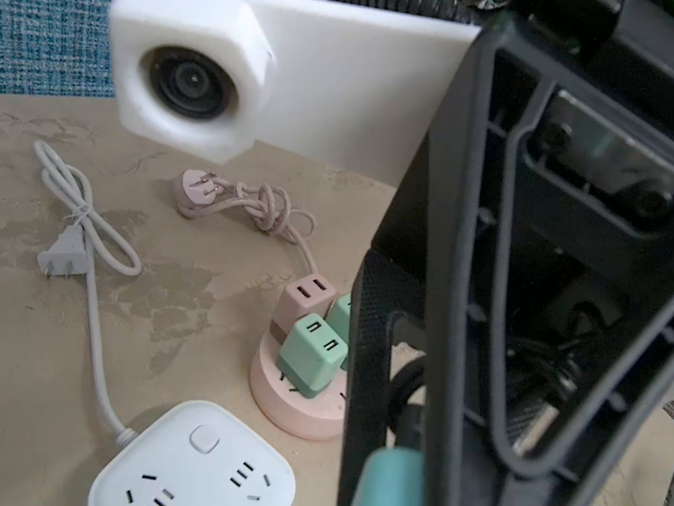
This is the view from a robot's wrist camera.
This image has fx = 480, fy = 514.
> Held up at the same distance, which would hide a larger area of the wall behind it, the white charger @ column 188, row 501 or the teal plug @ column 313, row 351? Return JSON.
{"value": "the white charger"}
> Which would you need a bigger bag to carry, the white charger @ column 188, row 501 or the teal plug @ column 313, row 351? Return JSON.
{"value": "the white charger"}
> With the camera turning rightward, would whatever is at the centre of the current view leave the shot later or earlier than the white charger @ column 188, row 501? Return JSON.
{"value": "later"}
> Were the teal plug @ column 313, row 351 swapped with the white charger @ column 188, row 501, would the teal plug @ column 313, row 351 move toward the right side of the frame? Return JSON.
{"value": "no"}
